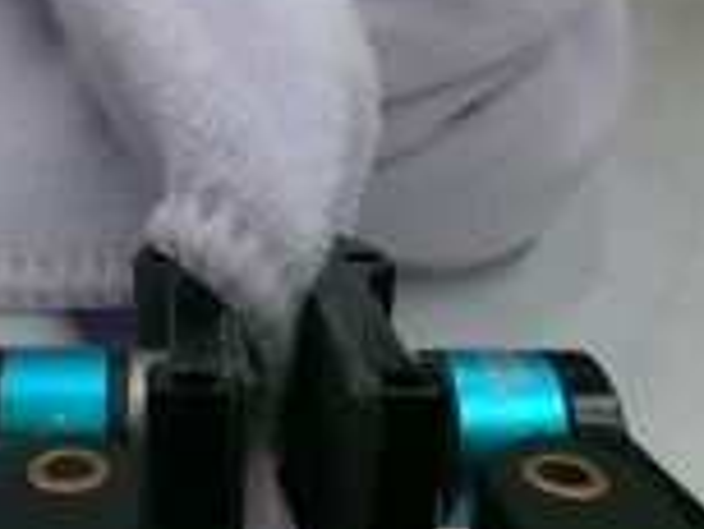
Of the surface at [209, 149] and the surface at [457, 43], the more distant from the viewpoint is the surface at [457, 43].
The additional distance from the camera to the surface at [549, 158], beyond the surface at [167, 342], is 96mm.
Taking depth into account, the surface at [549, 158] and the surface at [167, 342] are 111mm apart.
